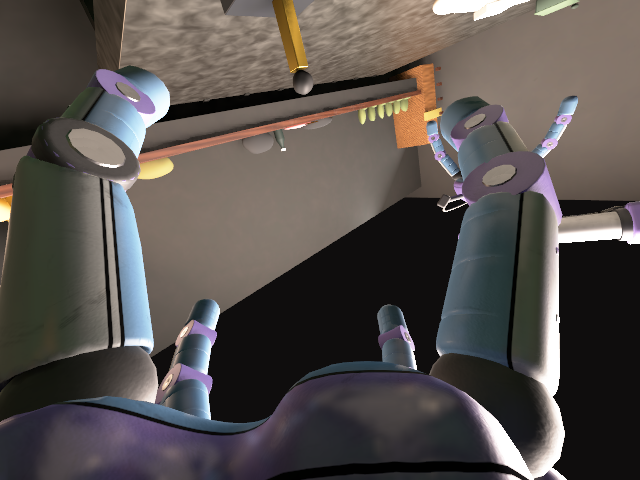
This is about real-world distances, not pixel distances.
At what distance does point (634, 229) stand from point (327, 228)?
6.911 ft

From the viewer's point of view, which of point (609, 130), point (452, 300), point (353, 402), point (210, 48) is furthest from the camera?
point (609, 130)

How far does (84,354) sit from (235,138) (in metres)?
1.595

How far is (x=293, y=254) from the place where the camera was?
2.274 metres

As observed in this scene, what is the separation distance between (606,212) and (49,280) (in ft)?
2.513

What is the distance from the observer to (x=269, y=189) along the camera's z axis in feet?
6.661

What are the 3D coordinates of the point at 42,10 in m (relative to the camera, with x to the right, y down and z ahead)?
(-1.283, -1.061, 1.164)

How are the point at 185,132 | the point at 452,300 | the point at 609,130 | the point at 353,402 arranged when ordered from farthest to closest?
the point at 609,130, the point at 185,132, the point at 452,300, the point at 353,402

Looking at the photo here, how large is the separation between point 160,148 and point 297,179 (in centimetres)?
110.7

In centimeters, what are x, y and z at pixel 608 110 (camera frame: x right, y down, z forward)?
(236.5, -106.2, 206.4)

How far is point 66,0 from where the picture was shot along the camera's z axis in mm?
1206

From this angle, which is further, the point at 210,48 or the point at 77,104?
the point at 210,48

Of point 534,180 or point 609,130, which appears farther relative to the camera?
point 609,130

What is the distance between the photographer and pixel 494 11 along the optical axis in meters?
0.732

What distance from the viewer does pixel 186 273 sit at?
5.647 ft

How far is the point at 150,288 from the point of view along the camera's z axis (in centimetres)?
159.8

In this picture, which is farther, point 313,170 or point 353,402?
point 313,170

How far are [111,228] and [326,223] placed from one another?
2.425m

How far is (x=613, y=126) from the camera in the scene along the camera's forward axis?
208.2 centimetres

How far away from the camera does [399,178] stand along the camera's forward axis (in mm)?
3151

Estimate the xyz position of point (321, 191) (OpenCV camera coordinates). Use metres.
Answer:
(0.014, -0.458, 2.378)

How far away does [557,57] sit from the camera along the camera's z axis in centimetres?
213.9

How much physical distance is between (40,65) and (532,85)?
351.7 centimetres
